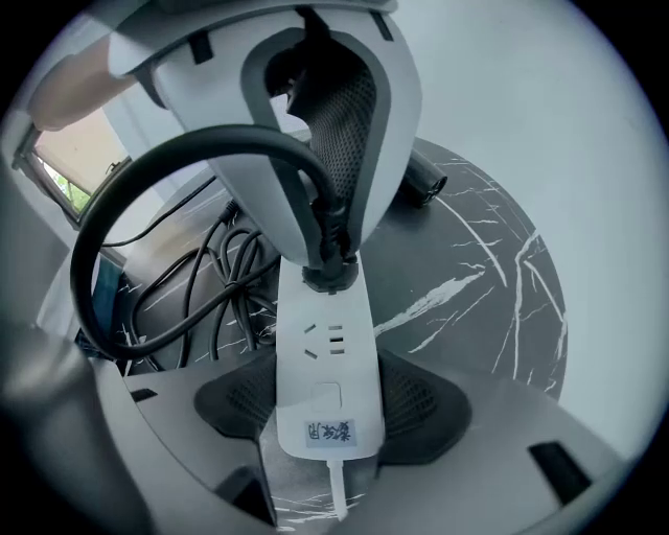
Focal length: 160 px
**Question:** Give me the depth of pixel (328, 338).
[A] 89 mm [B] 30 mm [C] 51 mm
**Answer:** A

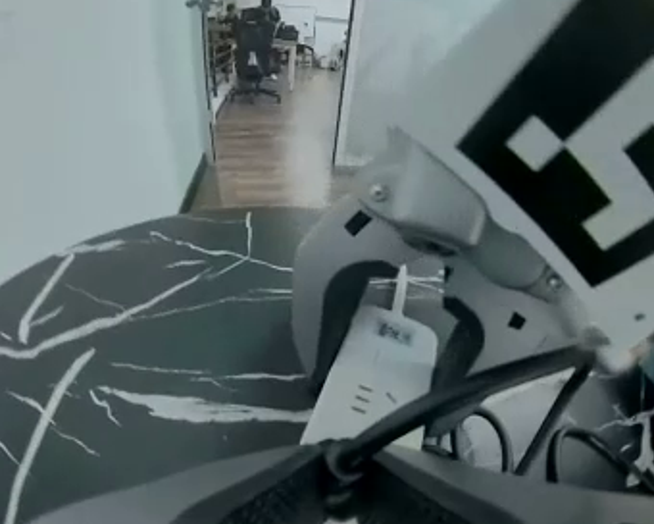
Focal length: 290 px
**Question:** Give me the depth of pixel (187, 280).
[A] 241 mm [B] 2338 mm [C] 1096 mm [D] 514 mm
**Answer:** A

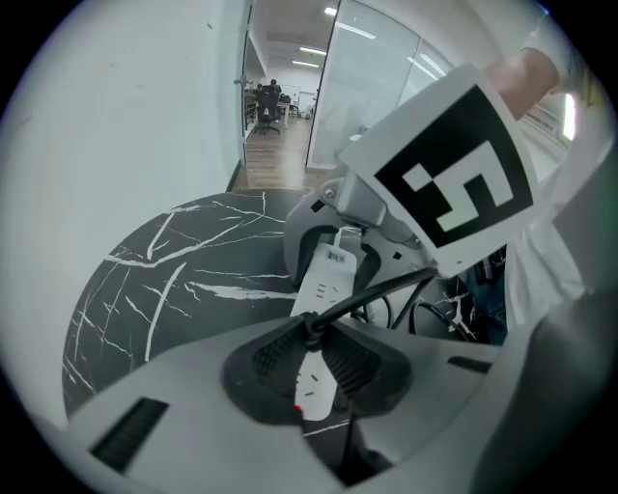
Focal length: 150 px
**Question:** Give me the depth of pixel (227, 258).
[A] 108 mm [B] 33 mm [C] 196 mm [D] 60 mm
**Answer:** C

